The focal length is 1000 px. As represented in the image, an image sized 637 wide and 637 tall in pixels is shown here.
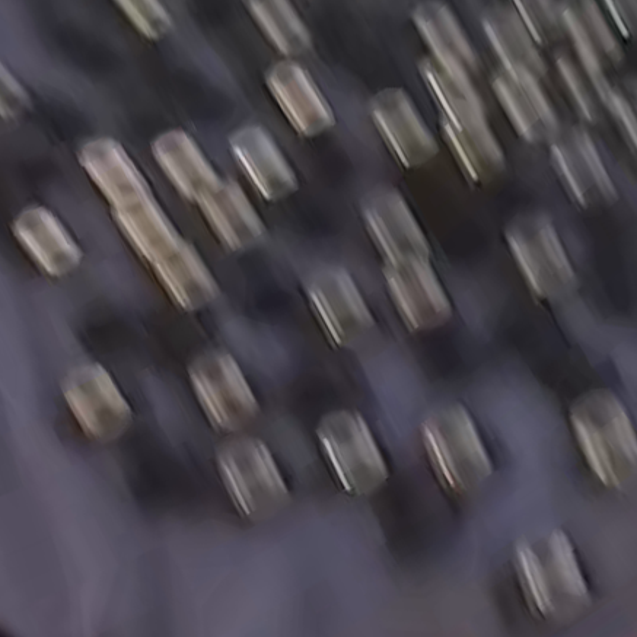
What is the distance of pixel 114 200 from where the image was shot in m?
0.480

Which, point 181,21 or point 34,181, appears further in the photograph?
point 181,21

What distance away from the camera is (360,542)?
38.5cm

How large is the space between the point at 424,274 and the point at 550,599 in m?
0.159

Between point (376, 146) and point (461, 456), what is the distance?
17.7cm

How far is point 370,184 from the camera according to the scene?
1.649 feet

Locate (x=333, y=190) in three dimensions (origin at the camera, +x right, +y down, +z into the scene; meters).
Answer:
(0.006, -0.059, 0.497)

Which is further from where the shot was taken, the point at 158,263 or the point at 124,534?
the point at 158,263

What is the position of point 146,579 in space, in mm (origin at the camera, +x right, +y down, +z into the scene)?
(-75, 113, 422)

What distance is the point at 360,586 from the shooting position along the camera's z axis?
38.0cm

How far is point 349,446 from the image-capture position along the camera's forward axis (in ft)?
1.322

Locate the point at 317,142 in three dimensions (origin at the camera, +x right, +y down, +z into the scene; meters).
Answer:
(-0.002, -0.085, 0.524)

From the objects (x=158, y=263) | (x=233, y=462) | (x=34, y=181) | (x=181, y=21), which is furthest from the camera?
(x=181, y=21)

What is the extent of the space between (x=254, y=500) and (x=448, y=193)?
18.8 cm

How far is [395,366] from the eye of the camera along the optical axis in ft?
1.419

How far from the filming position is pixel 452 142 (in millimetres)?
509

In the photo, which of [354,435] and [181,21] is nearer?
[354,435]

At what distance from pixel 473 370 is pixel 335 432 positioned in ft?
0.235

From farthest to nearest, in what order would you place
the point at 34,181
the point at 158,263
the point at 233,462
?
the point at 34,181, the point at 158,263, the point at 233,462

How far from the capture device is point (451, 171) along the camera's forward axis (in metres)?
0.504

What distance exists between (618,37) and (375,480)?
296 mm

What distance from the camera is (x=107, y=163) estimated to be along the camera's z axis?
49.1 centimetres

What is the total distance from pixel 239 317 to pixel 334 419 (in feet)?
0.218
